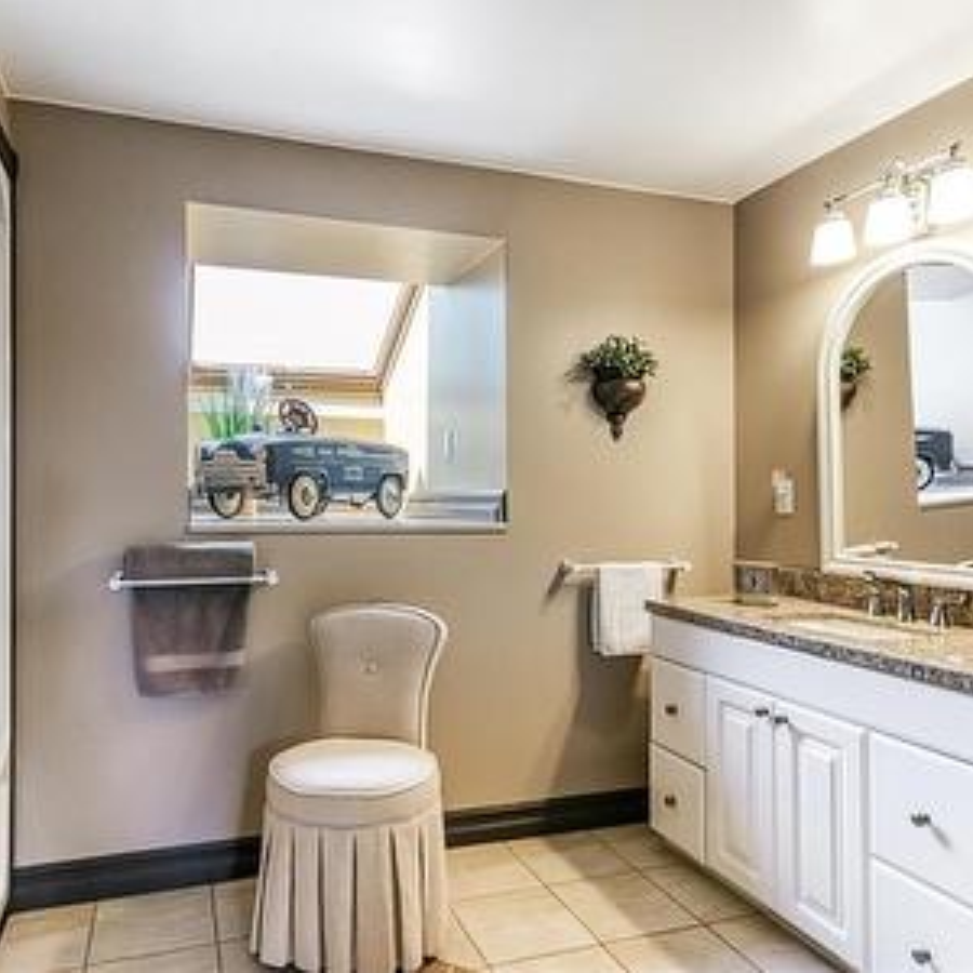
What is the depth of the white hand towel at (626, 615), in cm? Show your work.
Edge pixels: (631, 563), (631, 656)
Physical size: about 32.7 cm
Size in the image = 656 - 563 = 93 px
Focal length: about 840 px
Distance = focal length * physical size / size in the image = 840 * 32.7 / 93 = 295.4 cm
